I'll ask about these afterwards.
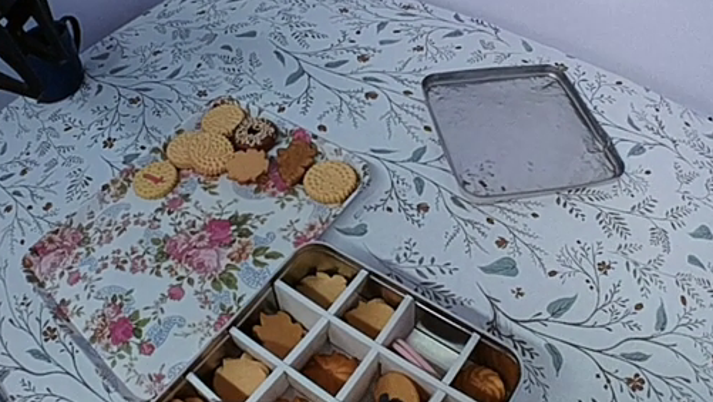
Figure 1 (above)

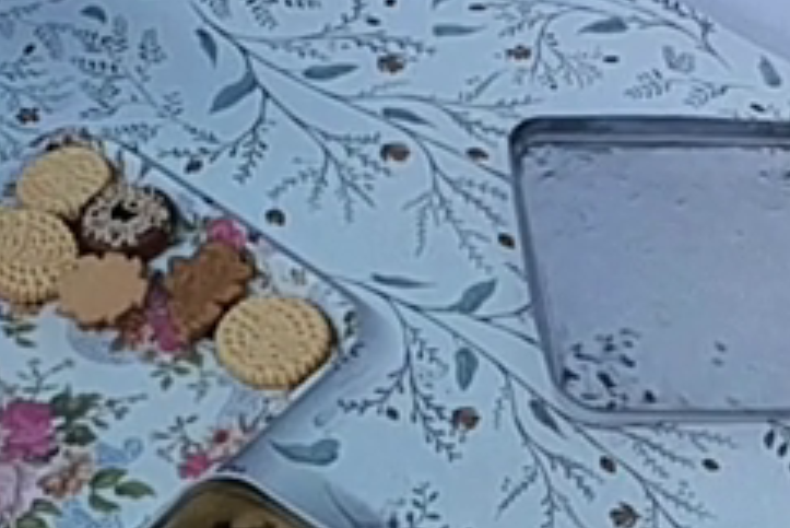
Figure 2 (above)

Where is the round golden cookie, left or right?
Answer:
Left.
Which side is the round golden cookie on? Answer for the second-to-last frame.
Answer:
Left.
